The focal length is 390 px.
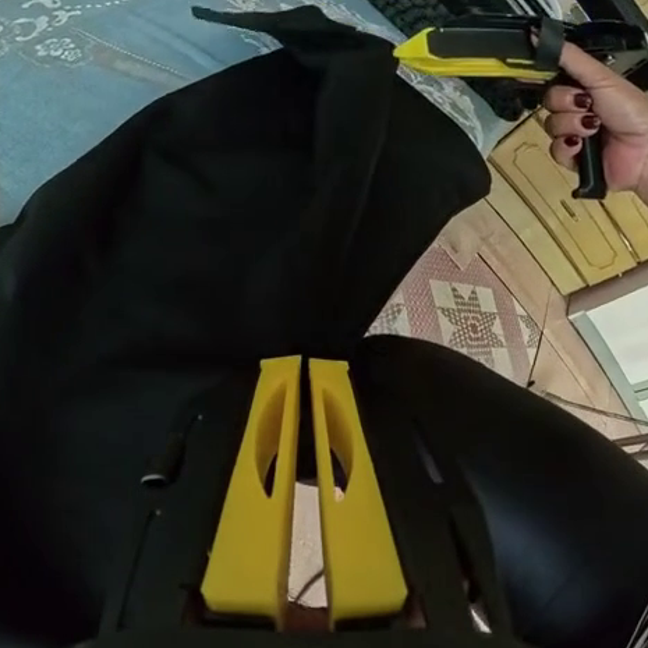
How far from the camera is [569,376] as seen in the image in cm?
159.5

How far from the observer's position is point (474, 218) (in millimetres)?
1533

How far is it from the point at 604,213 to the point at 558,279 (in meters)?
0.415

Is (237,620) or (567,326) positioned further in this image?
(567,326)

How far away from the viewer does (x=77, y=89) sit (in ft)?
1.010

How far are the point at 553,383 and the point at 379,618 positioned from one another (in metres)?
1.748

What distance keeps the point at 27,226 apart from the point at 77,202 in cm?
4.0

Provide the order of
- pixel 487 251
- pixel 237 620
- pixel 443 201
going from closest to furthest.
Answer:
pixel 237 620
pixel 443 201
pixel 487 251

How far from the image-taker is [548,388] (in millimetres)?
1462

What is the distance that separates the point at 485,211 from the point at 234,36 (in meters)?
1.432

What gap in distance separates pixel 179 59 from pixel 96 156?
7.60 inches

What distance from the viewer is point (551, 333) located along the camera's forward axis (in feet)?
5.289

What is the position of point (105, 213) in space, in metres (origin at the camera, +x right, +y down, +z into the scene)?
(-0.159, -0.085, 0.257)

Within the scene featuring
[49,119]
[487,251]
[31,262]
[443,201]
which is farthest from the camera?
[487,251]

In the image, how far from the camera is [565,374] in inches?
62.17

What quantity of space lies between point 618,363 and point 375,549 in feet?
7.468

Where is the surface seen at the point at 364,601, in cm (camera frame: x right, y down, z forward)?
(0.8, 4.8, 5.7)

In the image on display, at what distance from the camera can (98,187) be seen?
25.6cm

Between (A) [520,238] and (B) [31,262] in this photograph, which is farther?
(A) [520,238]

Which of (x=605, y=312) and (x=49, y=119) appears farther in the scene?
(x=605, y=312)

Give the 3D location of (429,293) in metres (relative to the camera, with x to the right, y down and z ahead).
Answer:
(0.337, -0.102, 1.231)

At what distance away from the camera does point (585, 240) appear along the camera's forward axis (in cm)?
151.9

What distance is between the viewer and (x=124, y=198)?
0.272 metres
